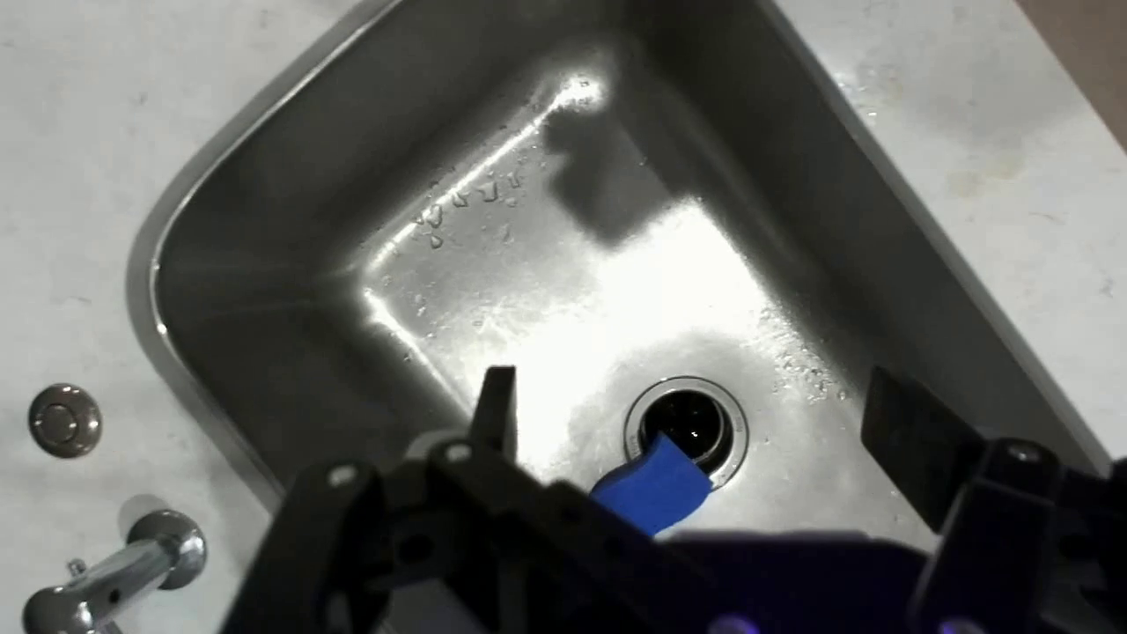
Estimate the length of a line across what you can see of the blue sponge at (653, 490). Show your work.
Real span ~ 7.2 cm
Edge pixels: (627, 463), (680, 519)
Apparent span = sqrt((680 - 627)**2 + (519 - 463)**2) = 77 px
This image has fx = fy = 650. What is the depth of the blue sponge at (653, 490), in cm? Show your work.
Distance from the camera = focal length * real span / apparent span = 650 * 7.2 / 77 = 60.8 cm
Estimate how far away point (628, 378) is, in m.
0.625
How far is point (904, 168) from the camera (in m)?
0.348
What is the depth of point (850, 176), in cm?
39.2
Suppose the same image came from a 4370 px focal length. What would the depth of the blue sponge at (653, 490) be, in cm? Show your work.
Distance from the camera = focal length * real span / apparent span = 4370 * 7.2 / 77 = 408.6 cm
